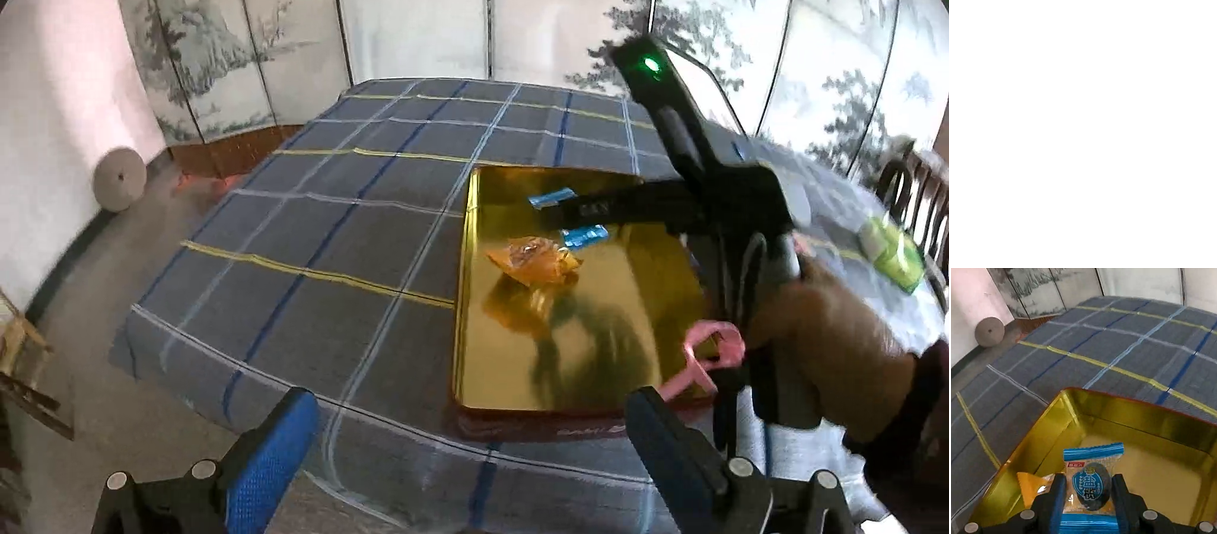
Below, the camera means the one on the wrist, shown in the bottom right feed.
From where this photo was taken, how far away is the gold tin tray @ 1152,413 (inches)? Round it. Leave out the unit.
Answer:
6
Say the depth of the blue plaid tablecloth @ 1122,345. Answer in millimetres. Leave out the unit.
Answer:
330
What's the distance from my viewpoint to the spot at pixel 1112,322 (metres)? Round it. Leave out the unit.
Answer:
0.41
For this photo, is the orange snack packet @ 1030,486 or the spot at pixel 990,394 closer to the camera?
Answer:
orange snack packet @ 1030,486
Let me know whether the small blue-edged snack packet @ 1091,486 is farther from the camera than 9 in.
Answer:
Nope.
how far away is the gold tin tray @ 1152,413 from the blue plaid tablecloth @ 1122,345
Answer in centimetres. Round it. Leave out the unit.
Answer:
20
